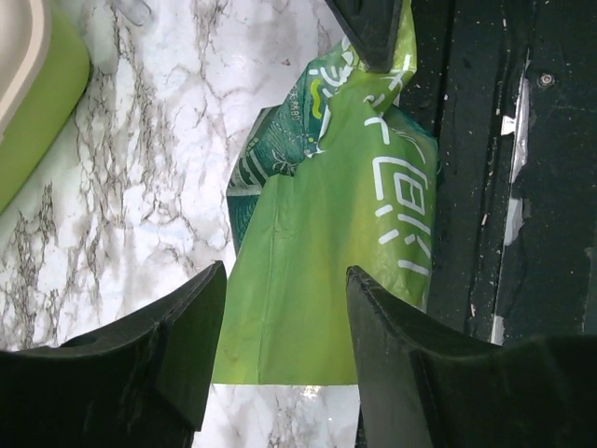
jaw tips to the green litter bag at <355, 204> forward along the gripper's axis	0.036 metres.
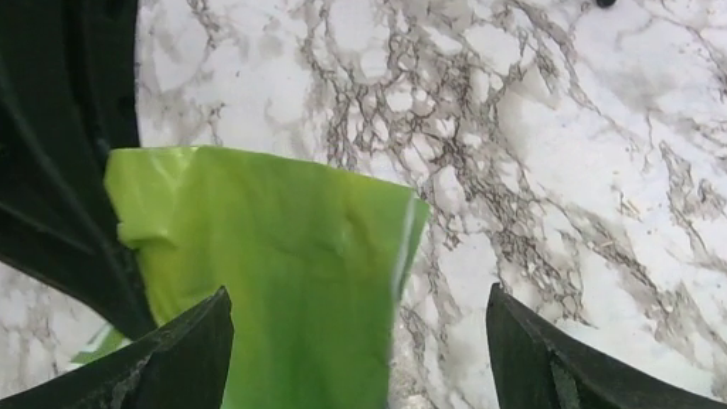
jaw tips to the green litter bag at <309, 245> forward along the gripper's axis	0.021 metres.
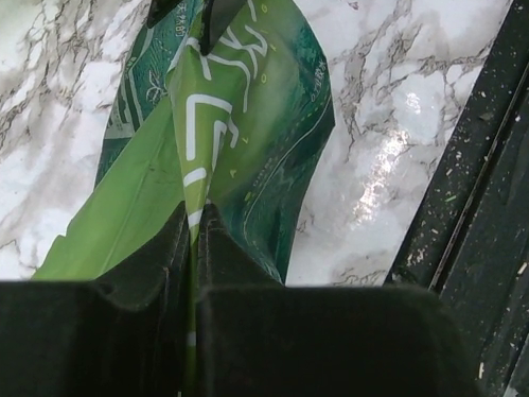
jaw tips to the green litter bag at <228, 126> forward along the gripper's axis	0.018 metres.
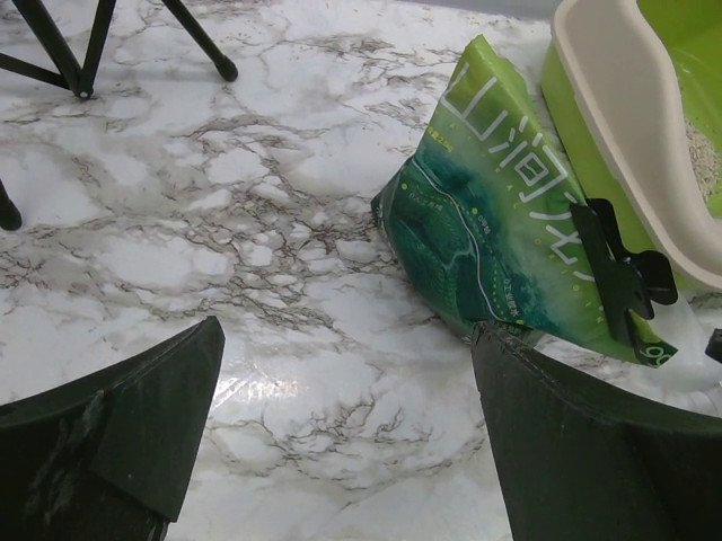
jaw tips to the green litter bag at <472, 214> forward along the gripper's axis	0.156 metres.
